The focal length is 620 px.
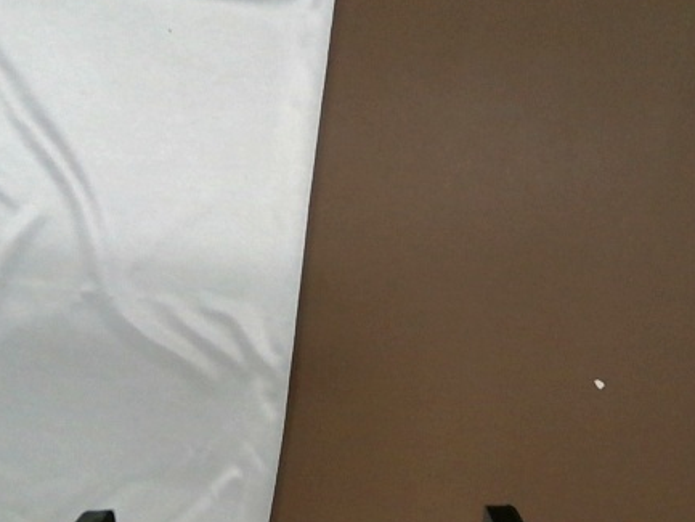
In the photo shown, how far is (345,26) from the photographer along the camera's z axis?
1.870 ft

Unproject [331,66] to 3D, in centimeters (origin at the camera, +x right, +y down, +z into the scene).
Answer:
(-1.5, -17.7, 57.4)

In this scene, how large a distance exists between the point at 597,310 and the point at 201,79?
1.410ft

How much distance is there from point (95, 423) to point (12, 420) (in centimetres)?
8.7

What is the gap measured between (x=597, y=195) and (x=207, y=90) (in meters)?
0.37

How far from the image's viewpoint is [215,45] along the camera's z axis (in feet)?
1.89

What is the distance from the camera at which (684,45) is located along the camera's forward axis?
56.2 cm

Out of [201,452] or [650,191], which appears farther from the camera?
[201,452]

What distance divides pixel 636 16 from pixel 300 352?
43.3cm

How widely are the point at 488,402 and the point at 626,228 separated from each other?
209 mm

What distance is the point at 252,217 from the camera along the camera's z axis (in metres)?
0.59

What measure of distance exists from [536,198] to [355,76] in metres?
0.20

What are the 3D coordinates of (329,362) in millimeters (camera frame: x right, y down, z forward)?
(-17, 99, 602)

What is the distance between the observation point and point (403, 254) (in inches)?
23.19

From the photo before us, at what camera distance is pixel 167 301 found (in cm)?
60.0

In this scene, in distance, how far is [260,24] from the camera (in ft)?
1.88

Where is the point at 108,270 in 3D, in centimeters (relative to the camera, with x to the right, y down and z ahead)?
(-23.2, 1.0, 59.9)

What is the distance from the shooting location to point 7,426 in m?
0.62

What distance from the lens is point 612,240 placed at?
22.90 inches

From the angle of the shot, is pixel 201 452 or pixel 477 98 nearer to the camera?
pixel 477 98
